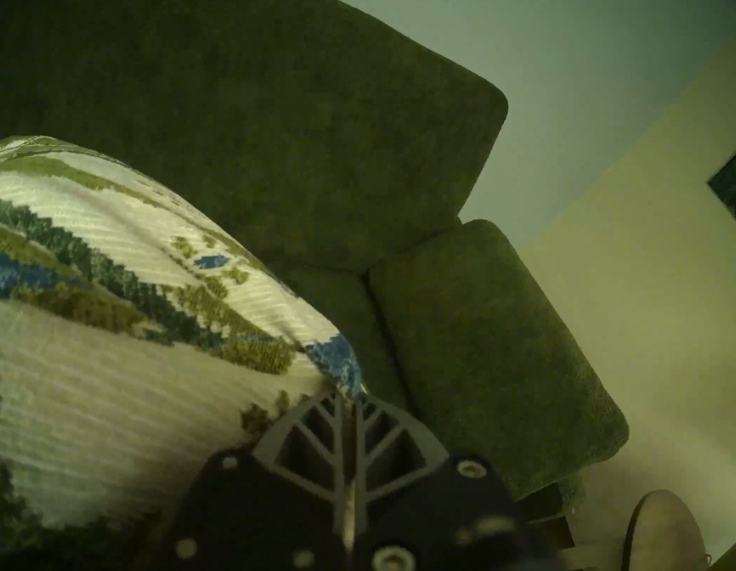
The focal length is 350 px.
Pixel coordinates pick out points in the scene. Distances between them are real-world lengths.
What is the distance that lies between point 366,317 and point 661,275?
117.7 cm

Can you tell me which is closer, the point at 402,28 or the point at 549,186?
the point at 402,28

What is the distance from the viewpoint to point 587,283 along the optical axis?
139.4 centimetres

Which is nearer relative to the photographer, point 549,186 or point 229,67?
point 229,67

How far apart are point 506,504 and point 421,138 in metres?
0.637

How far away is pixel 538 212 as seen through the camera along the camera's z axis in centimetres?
149.6

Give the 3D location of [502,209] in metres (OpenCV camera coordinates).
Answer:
(0.563, -0.318, 1.432)

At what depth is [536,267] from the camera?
1.617 metres

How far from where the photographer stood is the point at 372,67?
1.739 feet

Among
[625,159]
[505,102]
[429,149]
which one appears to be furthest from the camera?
[625,159]

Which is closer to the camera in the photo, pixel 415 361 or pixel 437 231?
pixel 415 361

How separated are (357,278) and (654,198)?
1.240m

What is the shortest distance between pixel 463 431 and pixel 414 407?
4.02 inches

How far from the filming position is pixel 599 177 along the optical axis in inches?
54.50

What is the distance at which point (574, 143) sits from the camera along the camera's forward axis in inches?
47.63

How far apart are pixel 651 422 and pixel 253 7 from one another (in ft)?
5.325

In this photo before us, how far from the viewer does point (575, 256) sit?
1455 mm

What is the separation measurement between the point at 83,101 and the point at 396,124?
0.478 m

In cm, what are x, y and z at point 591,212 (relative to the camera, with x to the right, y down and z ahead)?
(95.3, -31.6, 140.7)

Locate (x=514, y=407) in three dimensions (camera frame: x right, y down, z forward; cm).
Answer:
(21.1, 17.4, 47.6)

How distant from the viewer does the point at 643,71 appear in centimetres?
98.9

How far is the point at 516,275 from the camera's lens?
59.5 centimetres

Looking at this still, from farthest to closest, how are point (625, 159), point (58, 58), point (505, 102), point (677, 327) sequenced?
point (625, 159) → point (677, 327) → point (505, 102) → point (58, 58)
